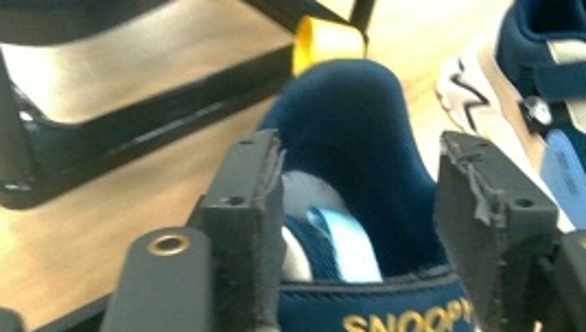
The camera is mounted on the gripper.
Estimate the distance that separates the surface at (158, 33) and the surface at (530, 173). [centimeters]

Just about 26.2 centimeters.

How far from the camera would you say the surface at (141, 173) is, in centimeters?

About 25.0 centimeters from the camera.

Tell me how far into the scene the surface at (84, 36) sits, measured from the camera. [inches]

6.9 inches from the camera.

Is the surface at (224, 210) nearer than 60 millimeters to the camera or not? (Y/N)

N

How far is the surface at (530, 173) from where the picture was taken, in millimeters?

The camera is 272 millimeters from the surface at (530, 173).

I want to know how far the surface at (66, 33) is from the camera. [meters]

Estimated at 0.171 meters.

